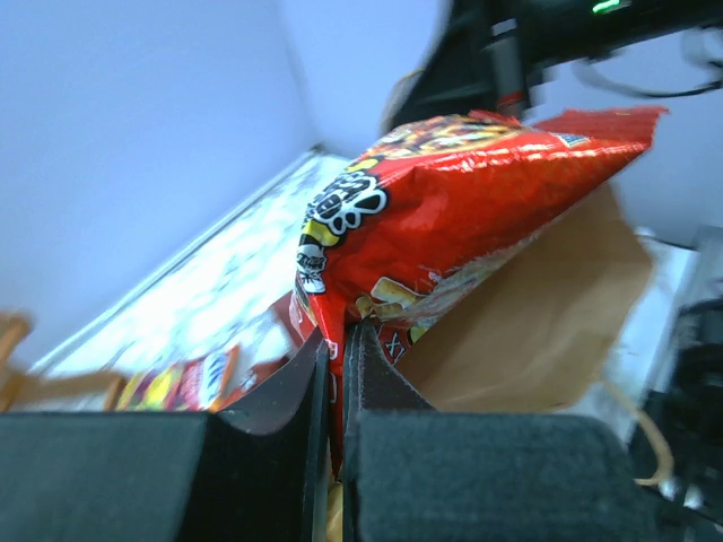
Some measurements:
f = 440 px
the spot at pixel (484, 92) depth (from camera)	26.5 centimetres
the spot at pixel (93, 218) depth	67.6 centimetres
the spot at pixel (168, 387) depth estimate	54.7 centimetres
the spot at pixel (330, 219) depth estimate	10.6 centimetres
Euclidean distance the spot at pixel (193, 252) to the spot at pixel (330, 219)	75.5 centimetres
